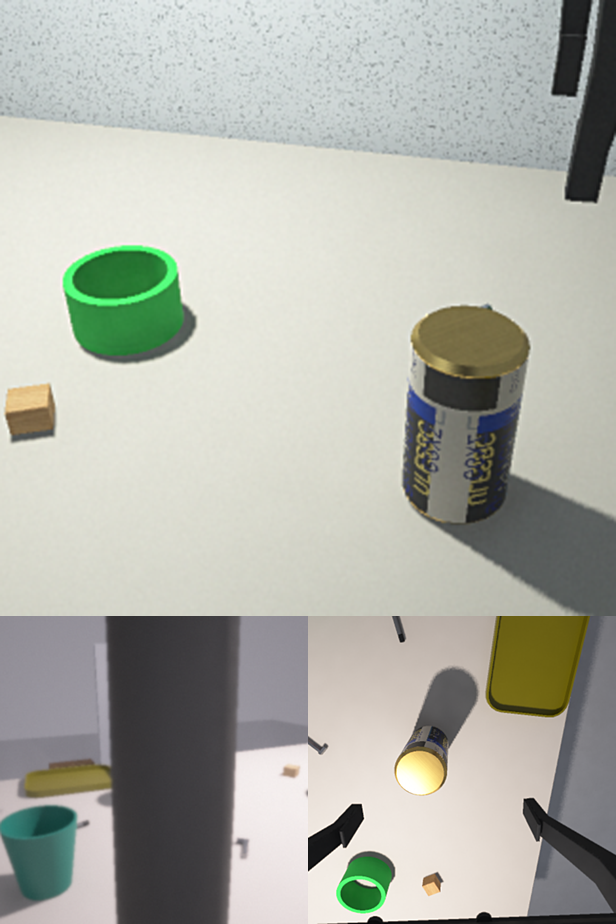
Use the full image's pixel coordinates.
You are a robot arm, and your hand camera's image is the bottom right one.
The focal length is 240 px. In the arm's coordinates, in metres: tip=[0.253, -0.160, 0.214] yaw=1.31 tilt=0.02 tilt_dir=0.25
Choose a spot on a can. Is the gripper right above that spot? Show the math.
Can: at (423, 762)
Where the gripper would land: (448, 725)
Error right in the image ≈ -0.031 m
Error up in the image ≈ -0.017 m
Image right, in the arm's axes = (cos(yaw), sin(yaw)) = (cos(1.31), sin(1.31)) = (0.258, 0.966)
Image up, in the arm's axes = (-sin(yaw), cos(yaw)) = (-0.966, 0.258)
Move = error right × image right + error up × image up = -0.031 × (0.258, 0.966) + (-0.017) × (-0.966, 0.258) = (0.008, -0.034) m
New position = tip + move = (0.253, -0.160) + (0.008, -0.034) = (0.261, -0.194) m
Distance to move = √(0.008² + (-0.034)²) = 0.035 m
Lined up (within 0.02 m)? 0.035 ≥ 0.02, so no
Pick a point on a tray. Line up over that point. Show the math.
Tray: at (536, 649)
Where the gripper would land: (448, 725)
Error right in the image ≈ 0.138 m
Error up in the image ≈ 0.114 m
Image right, in the arm's axes = (cos(yaw), sin(yaw)) = (cos(1.31), sin(1.31)) = (0.258, 0.966)
Image up, in the arm's axes = (-sin(yaw), cos(yaw)) = (-0.966, 0.258)
Move = error right × image right + error up × image up = 0.138 × (0.258, 0.966) + 0.114 × (-0.966, 0.258) = (-0.075, 0.163) m
New position = tip + move = (0.253, -0.160) + (-0.075, 0.163) = (0.178, 0.003) m
Distance to move = √((-0.075)² + 0.163²) = 0.179 m
Already lined up (within 0.02 m)? 0.179 ≥ 0.02, so no
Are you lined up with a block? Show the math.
Block: at (431, 885)
Where the gripper would land: (448, 725)
Error right in the image ≈ -0.048 m
Error up in the image ≈ -0.318 m
Image right, in the arm's axes = (cos(yaw), sin(yaw)) = (cos(1.31), sin(1.31)) = (0.258, 0.966)
Image up, in the arm's axes = (-sin(yaw), cos(yaw)) = (-0.966, 0.258)
Move = error right × image right + error up × image up = -0.048 × (0.258, 0.966) + (-0.318) × (-0.966, 0.258) = (0.295, -0.128) m
New position = tip + move = (0.253, -0.160) + (0.295, -0.128) = (0.548, -0.288) m
Distance to move = √(0.295² + (-0.128)²) = 0.322 m
Lined up (within 0.02 m)? 0.322 ≥ 0.02, so no
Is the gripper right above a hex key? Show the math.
Hex key: at (315, 746)
Where the gripper would land: (448, 725)
Error right in the image ≈ -0.223 m
Error up in the image ≈ -0.028 m
Image right, in the arm's axes = (cos(yaw), sin(yaw)) = (cos(1.31), sin(1.31)) = (0.258, 0.966)
Image up, in the arm's axes = (-sin(yaw), cos(yaw)) = (-0.966, 0.258)
Move = error right × image right + error up × image up = -0.223 × (0.258, 0.966) + (-0.028) × (-0.966, 0.258) = (-0.030, -0.223) m
New position = tip + move = (0.253, -0.160) + (-0.030, -0.223) = (0.223, -0.383) m
Distance to move = √((-0.030)² + (-0.223)²) = 0.225 m
Lined up (within 0.02 m)? 0.225 ≥ 0.02, so no
